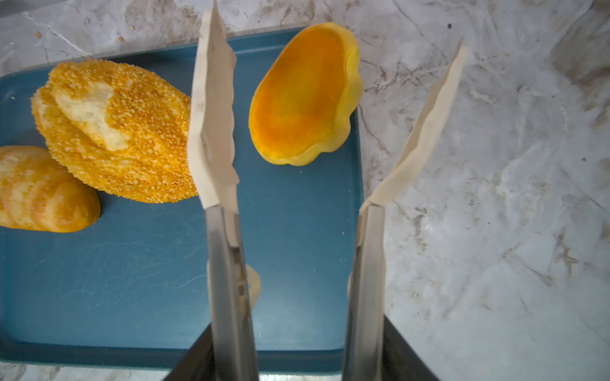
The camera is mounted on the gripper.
Operator: Give me the range from the camera to the spot at <281, 263>.
Robot: 0.184 metres
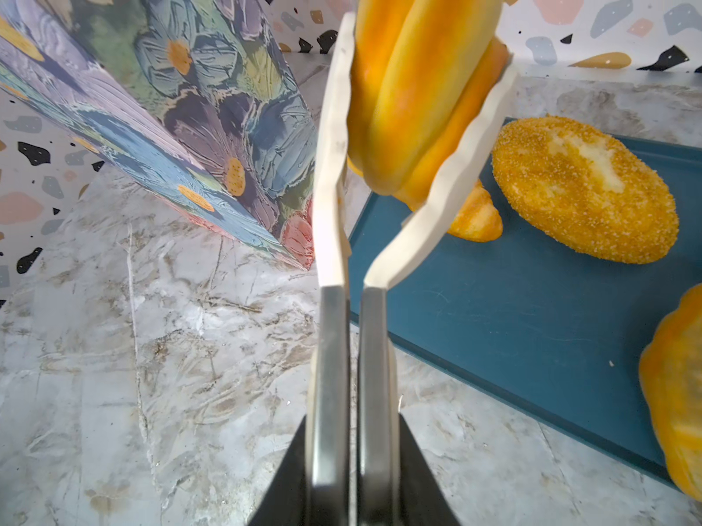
Operator: Give me the range from the camera to the spot at <187, 81>.
Robot: 0.179 metres
